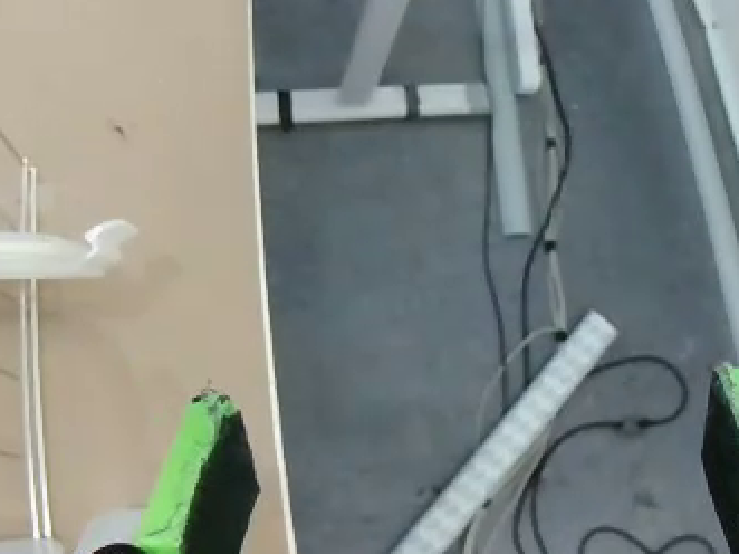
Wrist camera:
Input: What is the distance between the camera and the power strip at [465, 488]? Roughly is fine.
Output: 131cm
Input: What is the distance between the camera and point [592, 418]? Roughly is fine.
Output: 140cm
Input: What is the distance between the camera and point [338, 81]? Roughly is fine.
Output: 152cm
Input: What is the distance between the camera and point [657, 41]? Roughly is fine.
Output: 167cm
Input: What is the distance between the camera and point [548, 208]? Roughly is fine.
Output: 149cm
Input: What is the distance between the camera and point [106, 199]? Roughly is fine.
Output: 43cm
